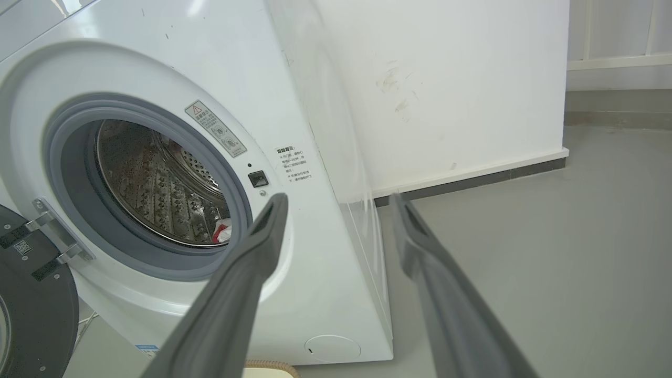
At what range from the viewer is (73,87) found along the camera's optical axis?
31.6 centimetres

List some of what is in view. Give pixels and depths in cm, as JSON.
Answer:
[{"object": "white wall", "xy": [446, 79], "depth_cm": 82.5}]

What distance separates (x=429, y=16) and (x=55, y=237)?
1036 millimetres

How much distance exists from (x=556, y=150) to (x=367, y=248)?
85.1 centimetres

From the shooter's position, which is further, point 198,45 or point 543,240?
point 543,240

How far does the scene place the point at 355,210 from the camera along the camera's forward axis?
0.467 metres

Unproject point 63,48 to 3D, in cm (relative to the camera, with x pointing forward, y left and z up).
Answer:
(28.3, 31.8, 16.3)

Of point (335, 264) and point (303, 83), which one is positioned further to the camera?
point (335, 264)

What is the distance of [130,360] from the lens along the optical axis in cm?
74.6

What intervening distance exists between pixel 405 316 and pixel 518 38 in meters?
0.866

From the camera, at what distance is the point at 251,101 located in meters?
0.287

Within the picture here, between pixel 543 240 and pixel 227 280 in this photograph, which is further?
pixel 543 240

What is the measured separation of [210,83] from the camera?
11.05 inches

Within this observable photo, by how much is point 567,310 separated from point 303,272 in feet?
1.866

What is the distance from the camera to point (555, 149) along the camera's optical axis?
34.74 inches

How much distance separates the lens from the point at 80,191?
0.433 meters

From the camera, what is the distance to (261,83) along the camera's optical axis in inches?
10.89

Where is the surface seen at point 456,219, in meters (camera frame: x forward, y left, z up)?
(0.866, -0.413, -0.108)
